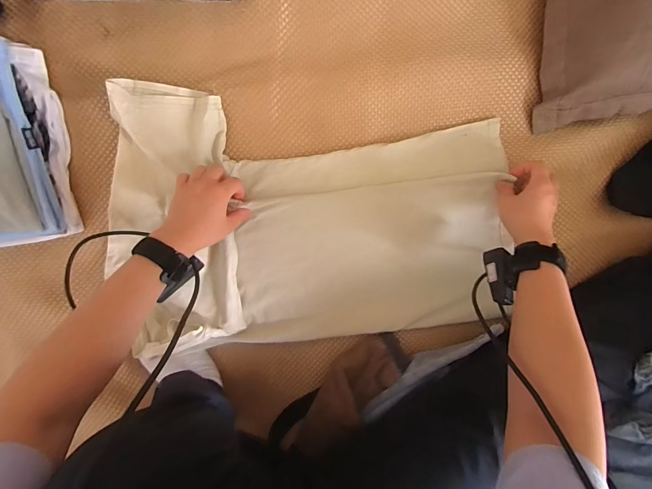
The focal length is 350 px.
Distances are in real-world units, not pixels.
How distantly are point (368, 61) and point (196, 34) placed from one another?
0.745 ft

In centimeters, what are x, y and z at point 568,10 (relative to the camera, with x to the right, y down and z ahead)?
(29.9, -29.0, 43.2)

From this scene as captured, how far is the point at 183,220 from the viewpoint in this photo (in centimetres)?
40.4

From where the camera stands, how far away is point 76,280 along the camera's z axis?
0.47 metres

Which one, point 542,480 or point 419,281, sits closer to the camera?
point 542,480

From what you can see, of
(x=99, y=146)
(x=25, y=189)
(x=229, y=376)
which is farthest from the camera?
(x=229, y=376)

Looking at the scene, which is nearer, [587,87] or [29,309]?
[587,87]

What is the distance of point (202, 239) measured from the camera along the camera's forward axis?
1.354 feet

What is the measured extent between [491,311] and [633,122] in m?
0.33

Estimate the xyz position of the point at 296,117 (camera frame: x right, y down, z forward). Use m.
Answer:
(-0.040, -0.174, 0.475)

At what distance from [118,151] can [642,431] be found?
2.399 feet

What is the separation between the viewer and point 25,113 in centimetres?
42.1

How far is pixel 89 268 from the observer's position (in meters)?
0.48

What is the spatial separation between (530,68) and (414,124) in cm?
17.2

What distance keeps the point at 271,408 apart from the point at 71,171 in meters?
0.44

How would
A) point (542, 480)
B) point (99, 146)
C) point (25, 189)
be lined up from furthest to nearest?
point (99, 146) → point (25, 189) → point (542, 480)

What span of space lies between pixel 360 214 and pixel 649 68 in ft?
1.23

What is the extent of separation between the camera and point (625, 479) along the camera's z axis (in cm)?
42.3

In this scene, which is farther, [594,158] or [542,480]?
[594,158]

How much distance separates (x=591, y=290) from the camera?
0.50 meters

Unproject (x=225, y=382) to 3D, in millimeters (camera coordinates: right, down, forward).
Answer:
(-160, 221, 559)

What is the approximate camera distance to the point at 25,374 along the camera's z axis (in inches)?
10.93

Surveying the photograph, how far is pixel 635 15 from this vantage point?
1.281ft
